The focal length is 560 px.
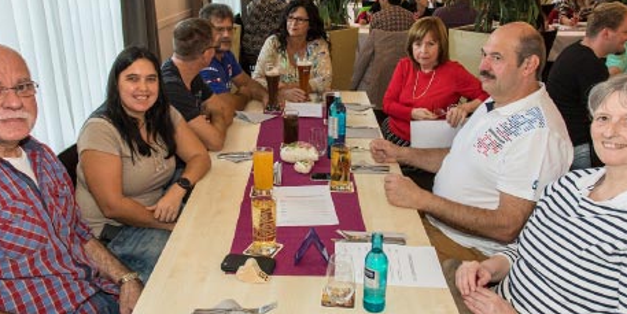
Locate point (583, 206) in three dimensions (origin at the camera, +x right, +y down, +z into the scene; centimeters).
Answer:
(72, 13, 150)

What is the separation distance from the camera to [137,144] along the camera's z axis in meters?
2.20

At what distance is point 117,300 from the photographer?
73.9 inches

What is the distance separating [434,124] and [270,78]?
3.20ft

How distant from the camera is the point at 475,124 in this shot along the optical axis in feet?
7.47

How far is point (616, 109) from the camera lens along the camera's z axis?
4.77ft

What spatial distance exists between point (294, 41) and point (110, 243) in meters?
2.19

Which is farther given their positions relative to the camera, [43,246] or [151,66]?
[151,66]

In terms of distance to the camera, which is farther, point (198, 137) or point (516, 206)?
point (198, 137)

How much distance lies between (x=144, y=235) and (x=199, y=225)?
1.82 feet

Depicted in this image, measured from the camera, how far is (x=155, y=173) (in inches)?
90.1

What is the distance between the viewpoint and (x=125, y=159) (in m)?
2.16

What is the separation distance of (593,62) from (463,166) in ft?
5.16

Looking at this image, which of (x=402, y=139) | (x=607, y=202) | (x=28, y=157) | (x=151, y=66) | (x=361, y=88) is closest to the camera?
(x=607, y=202)

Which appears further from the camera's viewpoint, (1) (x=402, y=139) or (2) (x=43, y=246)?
(1) (x=402, y=139)

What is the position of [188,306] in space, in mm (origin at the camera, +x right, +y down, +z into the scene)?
(-312, 374, 1377)

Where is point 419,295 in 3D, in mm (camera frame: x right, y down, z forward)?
(274, 360, 1445)

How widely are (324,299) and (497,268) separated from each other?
0.66 metres

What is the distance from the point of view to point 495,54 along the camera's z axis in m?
2.18

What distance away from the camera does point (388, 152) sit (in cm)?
248

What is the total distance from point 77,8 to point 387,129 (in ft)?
6.89

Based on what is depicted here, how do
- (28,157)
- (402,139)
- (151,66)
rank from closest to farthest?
1. (28,157)
2. (151,66)
3. (402,139)

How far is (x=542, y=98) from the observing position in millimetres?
2086
